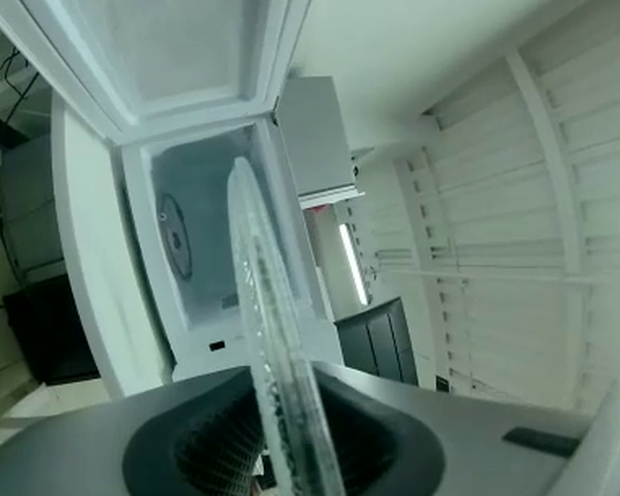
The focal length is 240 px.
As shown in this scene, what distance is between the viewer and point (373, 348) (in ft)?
4.265

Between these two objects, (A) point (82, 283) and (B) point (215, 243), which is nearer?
(A) point (82, 283)

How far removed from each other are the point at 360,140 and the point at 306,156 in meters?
1.123

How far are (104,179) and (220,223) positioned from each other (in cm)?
32.9

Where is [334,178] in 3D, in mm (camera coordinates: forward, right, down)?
(1081, 112, -313)

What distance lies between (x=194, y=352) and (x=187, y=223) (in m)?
0.331

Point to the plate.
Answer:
(274, 353)

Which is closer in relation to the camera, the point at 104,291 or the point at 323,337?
the point at 104,291

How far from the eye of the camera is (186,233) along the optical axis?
1.750ft

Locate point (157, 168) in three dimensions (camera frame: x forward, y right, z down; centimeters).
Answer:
(37.6, -27.0, -14.5)

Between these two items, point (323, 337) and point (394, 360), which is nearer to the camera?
point (323, 337)

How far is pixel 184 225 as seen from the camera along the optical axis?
20.97 inches

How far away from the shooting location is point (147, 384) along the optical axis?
228 millimetres

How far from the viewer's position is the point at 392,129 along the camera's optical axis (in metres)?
2.068

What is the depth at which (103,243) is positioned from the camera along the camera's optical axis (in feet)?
0.709

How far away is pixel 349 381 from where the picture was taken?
0.084 m

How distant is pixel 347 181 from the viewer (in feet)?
3.639

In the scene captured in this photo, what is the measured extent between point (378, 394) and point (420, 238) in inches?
124.74
